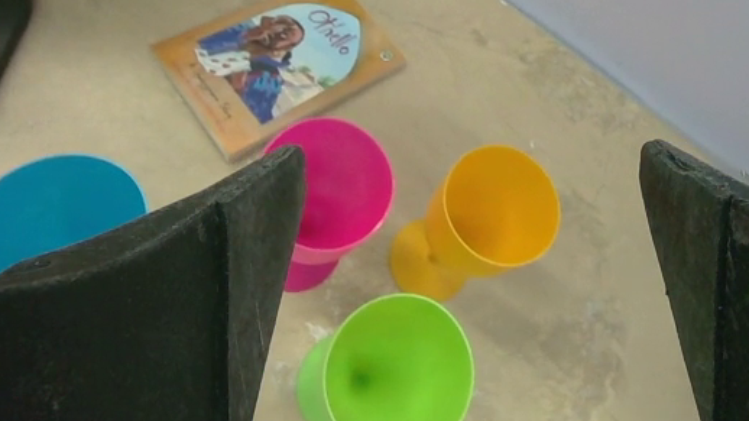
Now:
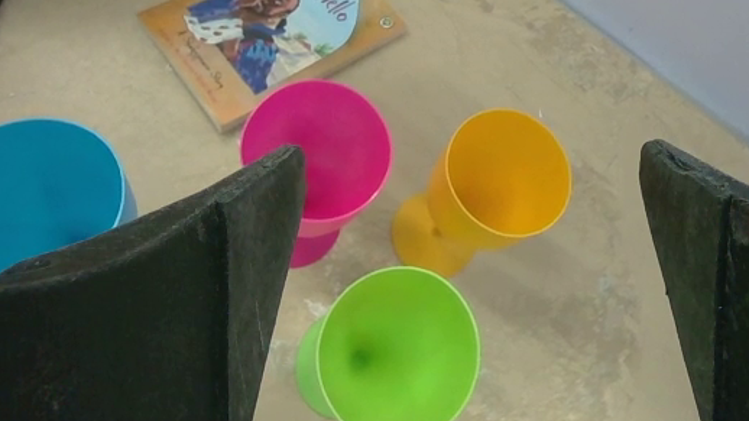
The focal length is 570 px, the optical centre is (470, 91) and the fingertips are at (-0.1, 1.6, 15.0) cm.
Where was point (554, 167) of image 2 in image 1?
[545, 197]
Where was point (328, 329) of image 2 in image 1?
[333, 352]
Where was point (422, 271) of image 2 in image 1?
[420, 297]
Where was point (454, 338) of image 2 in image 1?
[449, 361]
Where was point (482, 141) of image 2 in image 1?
[477, 173]
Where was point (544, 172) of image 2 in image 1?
[535, 203]
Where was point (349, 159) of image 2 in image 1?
[352, 190]
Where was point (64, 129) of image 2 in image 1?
[88, 164]
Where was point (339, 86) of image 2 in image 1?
[342, 120]
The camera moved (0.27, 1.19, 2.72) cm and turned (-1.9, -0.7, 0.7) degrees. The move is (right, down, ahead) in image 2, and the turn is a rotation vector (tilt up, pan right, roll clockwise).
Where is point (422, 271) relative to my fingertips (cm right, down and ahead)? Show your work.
In image 1: (420, 297)
Lens distortion: small
Without the rotation = (420, 297) rotated by (1.9, 0.7, -0.7) degrees = (430, 276)
Shift in x = 430 − 422 = 8 px, too small to triangulate
Depth ≈ 30.2 cm
Right of the camera = (x − centre x) × depth / focal length = (422 − 470) × 30.2 / 570 = -2.5 cm
Down from the camera = (y − centre y) × depth / focal length = (271 − 91) × 30.2 / 570 = 9.5 cm
Offset = (right, down, depth) − fingertips = (-2.5, 9.5, 30.2) − (-0.1, 1.6, 15.0) = (-2.4, 7.9, 15.2) cm
Would closing now pinch that exact spot? no
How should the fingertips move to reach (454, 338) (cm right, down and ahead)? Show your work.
In image 1: (449, 361)
Lens distortion: small
Without the rotation = (449, 361) rotated by (1.9, 0.7, -0.7) degrees = (459, 338)
Shift in x = 459 − 454 = 5 px, too small to triangulate
Depth ≈ 31.5 cm
Right of the camera ≈ -0.9 cm
Down from the camera ≈ 13.8 cm
Offset = (right, down, depth) − fingertips = (-0.9, 13.8, 31.5) − (-0.1, 1.6, 15.0) = (-0.8, 12.2, 16.5) cm
Would closing now pinch that exact spot? no
